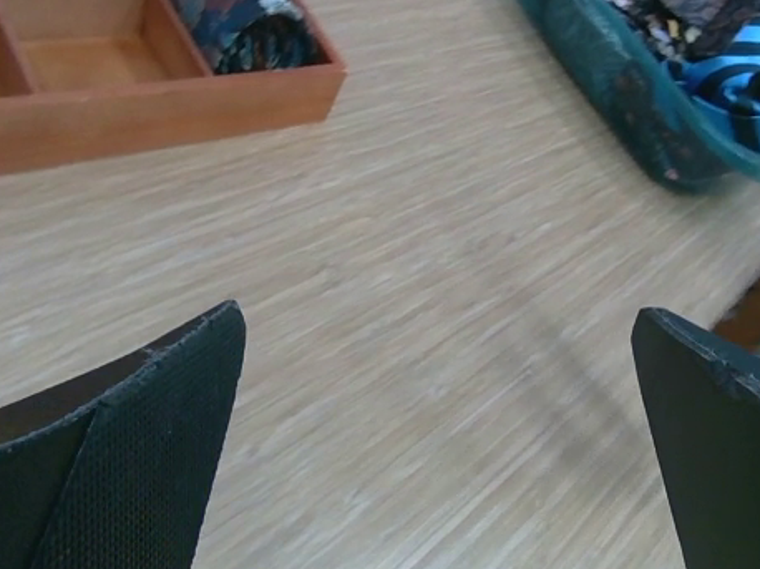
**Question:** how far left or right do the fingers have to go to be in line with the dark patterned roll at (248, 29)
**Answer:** It comes to 11.1 cm left.

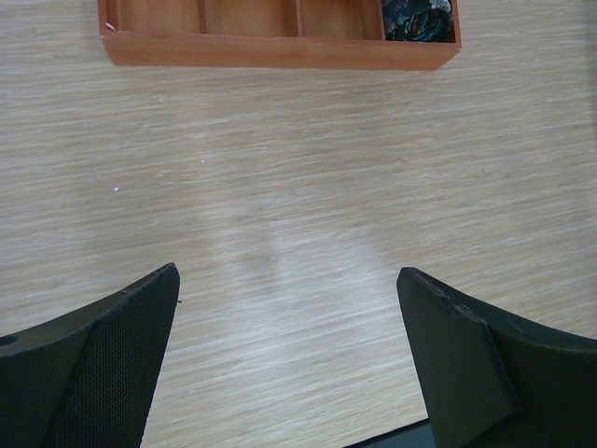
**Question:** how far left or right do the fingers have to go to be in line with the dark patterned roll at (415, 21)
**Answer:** It comes to 11.9 cm right.

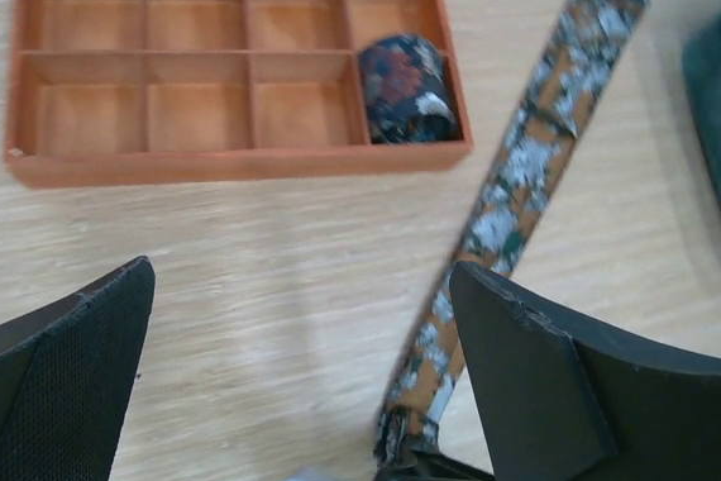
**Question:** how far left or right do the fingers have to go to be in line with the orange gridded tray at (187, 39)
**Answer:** It comes to 10.6 cm left.

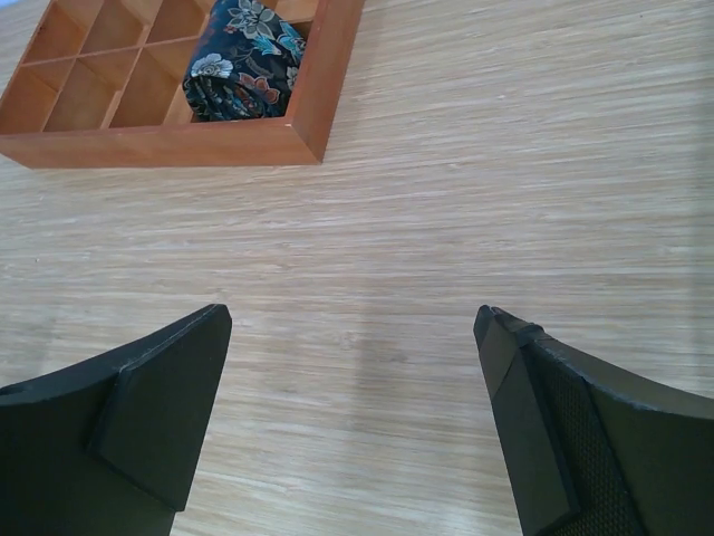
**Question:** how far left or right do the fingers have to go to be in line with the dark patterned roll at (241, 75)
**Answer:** It comes to 7.2 cm left.

